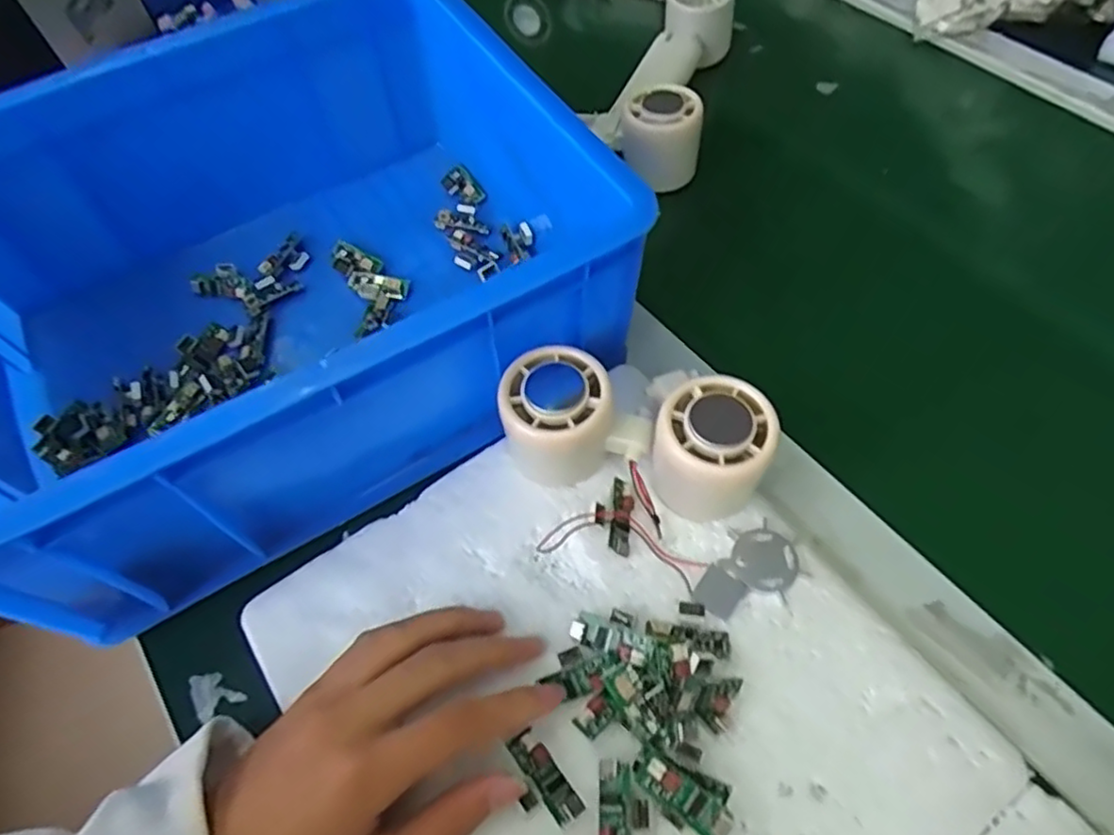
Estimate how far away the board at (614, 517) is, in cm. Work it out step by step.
Edge pixels: (618, 477), (610, 548)
Physical size ≈ 3.6 cm
Size in the image = √((618 − 610)² + (548 − 477)²) = 71 px
Focal length ≈ 660 px
Depth = focal length × physical size ÷ size in the image = 660 × 3.6 ÷ 71 = 33.5 cm
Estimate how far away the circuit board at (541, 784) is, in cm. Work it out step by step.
Edge pixels: (516, 736), (573, 821)
Physical size ≈ 4.3 cm
Size in the image = √((573 − 516)² + (821 − 736)²) = 102 px
Depth = focal length × physical size ÷ size in the image = 660 × 4.3 ÷ 102 = 27.8 cm
